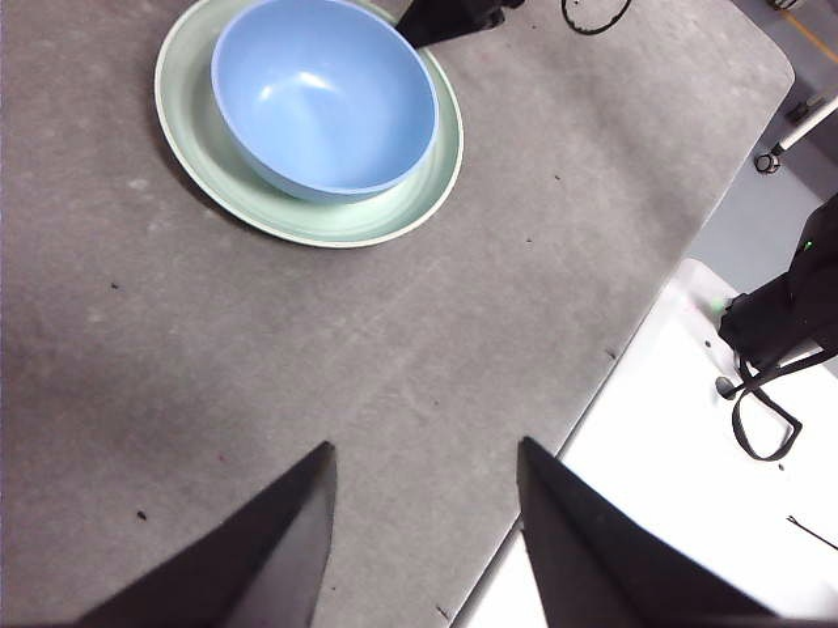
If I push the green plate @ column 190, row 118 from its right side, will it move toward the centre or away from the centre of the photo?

away from the centre

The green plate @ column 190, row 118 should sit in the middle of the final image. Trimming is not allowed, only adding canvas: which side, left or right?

left

